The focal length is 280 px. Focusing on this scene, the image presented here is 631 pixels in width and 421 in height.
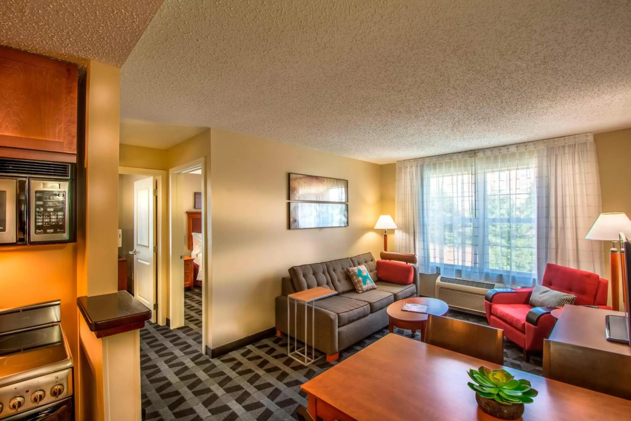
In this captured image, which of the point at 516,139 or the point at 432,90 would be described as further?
the point at 516,139

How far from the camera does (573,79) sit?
6.77 feet

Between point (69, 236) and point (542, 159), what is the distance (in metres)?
5.02

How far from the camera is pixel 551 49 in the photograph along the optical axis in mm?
1683

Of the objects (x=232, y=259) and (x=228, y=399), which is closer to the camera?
(x=228, y=399)

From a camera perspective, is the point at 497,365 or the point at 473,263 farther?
the point at 473,263

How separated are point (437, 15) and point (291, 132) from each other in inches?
84.7

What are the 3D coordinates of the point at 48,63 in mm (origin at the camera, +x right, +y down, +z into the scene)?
(-1432, -789, 1489)

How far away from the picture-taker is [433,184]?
476 centimetres

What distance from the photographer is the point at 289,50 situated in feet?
5.41

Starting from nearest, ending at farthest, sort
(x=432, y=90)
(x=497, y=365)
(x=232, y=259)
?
(x=497, y=365) → (x=432, y=90) → (x=232, y=259)

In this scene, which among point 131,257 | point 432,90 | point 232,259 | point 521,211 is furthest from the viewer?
point 131,257

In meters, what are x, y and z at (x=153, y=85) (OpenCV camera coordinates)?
(-1.21, -0.93, 2.08)

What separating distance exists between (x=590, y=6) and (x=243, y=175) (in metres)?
3.04

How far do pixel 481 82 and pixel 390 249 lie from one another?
380 centimetres

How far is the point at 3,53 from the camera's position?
1373 mm

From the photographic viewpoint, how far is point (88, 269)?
1517 mm

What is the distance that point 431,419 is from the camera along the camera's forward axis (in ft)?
3.43

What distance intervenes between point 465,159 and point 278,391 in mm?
4112

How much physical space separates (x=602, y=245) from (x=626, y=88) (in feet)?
6.72

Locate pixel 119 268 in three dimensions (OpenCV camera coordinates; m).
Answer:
(-3.10, 0.91, 4.38)

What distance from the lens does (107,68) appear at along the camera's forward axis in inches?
63.1

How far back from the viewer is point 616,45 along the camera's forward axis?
164 centimetres
